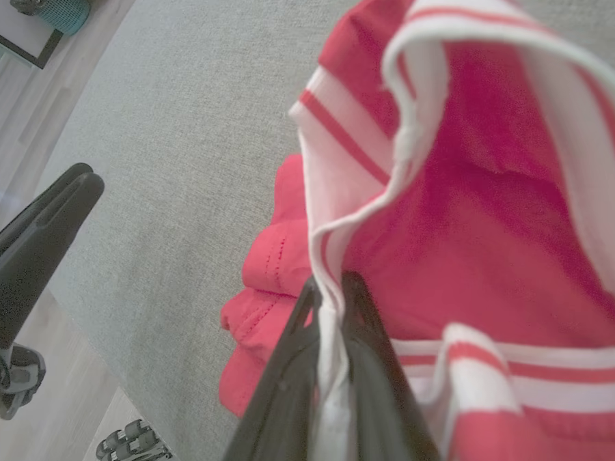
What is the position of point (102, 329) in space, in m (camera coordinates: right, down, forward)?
(-0.167, 0.081, 0.276)

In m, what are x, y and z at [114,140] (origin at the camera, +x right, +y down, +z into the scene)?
(-0.183, -0.085, 0.335)

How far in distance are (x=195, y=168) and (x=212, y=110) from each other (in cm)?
4.5

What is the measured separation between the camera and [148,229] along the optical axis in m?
0.261

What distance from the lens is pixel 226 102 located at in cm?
24.8

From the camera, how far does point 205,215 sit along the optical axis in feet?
0.740

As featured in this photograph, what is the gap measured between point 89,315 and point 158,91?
0.205 meters

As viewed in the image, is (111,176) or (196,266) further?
(111,176)

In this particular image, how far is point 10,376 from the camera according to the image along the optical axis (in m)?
0.141

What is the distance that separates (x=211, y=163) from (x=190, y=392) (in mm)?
149

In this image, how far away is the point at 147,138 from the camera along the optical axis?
297 millimetres

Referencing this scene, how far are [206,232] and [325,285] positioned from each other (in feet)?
0.490

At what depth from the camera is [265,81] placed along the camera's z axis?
230 mm

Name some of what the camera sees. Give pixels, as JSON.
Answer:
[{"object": "garment", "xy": [506, 236]}]

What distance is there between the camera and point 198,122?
26.0 cm

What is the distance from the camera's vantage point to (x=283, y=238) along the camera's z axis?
0.149 m

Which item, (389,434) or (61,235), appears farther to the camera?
(61,235)

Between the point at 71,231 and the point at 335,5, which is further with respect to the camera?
the point at 335,5
